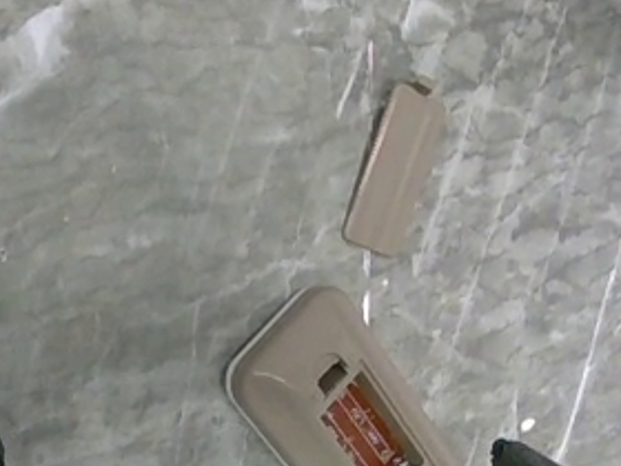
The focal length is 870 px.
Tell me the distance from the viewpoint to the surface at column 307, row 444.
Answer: 26.7 cm.
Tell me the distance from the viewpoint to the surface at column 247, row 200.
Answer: 27.7 cm.
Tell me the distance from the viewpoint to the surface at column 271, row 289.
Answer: 28.3 cm.
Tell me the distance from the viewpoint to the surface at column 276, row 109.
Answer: 28.4 cm.
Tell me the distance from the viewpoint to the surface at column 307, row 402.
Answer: 26.3 cm.
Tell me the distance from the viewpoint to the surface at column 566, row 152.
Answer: 36.4 cm.
